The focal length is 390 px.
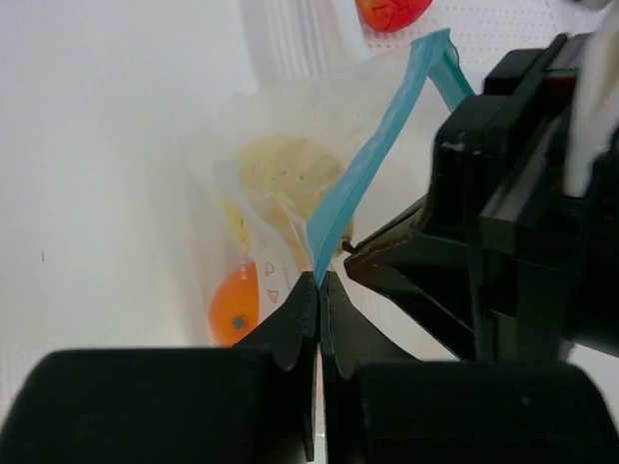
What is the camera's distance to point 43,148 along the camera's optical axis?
0.935ft

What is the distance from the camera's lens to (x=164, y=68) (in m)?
0.318

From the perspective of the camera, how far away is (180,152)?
1.003ft

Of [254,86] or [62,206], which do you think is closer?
[62,206]

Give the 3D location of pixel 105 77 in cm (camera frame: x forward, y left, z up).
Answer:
(30.6, 16.0, 12.2)

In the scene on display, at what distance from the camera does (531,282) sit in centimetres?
8.9

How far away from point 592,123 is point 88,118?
0.320m

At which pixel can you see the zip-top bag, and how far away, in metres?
[292, 112], 0.333 metres

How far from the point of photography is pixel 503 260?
102mm

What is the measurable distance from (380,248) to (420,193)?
0.654 ft

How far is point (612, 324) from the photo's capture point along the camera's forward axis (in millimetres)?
92

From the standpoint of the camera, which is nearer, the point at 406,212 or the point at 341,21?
the point at 406,212

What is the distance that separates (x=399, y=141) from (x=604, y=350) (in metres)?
0.275

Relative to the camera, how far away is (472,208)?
0.097 m

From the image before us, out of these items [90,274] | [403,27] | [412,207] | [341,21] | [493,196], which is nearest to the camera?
[493,196]

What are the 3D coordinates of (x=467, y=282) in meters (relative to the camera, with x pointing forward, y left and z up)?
(0.135, -0.055, -0.018)

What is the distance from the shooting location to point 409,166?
0.346 m

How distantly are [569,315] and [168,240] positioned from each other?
0.846ft
